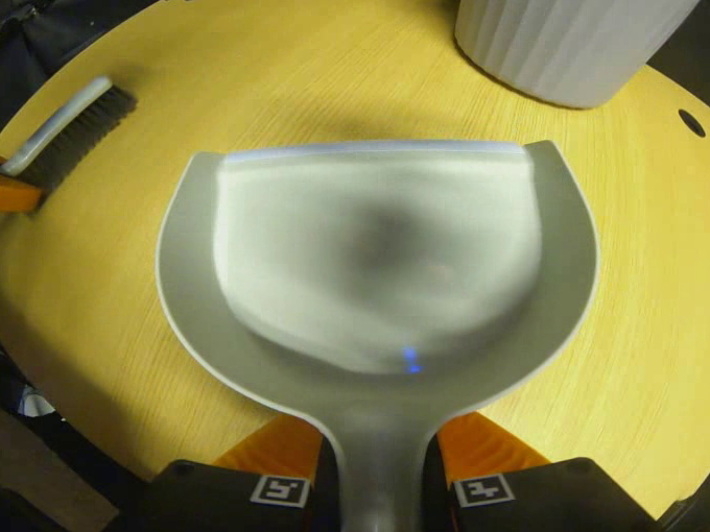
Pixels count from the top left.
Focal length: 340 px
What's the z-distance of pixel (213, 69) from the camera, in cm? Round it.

~28 cm.

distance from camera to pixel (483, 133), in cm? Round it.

~23 cm.

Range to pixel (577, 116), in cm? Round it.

~24 cm.

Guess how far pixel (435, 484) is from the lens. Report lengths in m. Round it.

~0.08 m.

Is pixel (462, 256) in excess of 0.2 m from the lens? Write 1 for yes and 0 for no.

0

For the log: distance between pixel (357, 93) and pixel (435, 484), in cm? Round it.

~30 cm.

